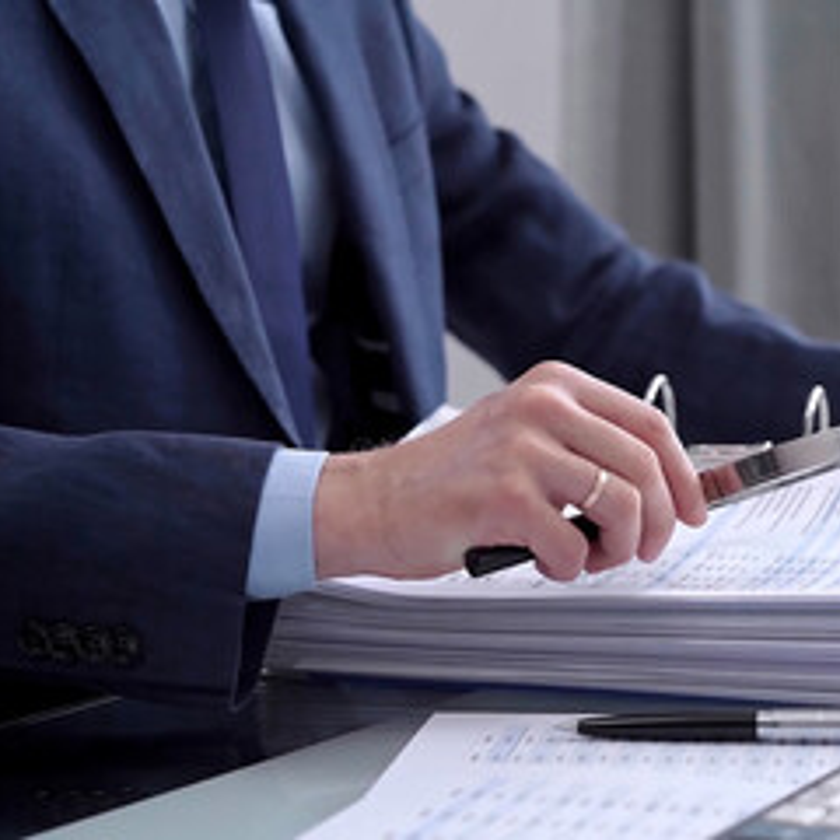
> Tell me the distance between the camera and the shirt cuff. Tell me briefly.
I'd say 4.0 ft.
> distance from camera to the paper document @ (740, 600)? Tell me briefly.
About 3.9 ft from the camera.
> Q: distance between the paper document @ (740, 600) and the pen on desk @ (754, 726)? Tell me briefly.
0.3 ft or so.
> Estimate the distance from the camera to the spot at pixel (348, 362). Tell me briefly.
It's about 5.8 ft away.
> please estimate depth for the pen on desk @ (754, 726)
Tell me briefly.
Around 3.7 ft.
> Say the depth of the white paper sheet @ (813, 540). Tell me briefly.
Its depth is about 4.3 ft.
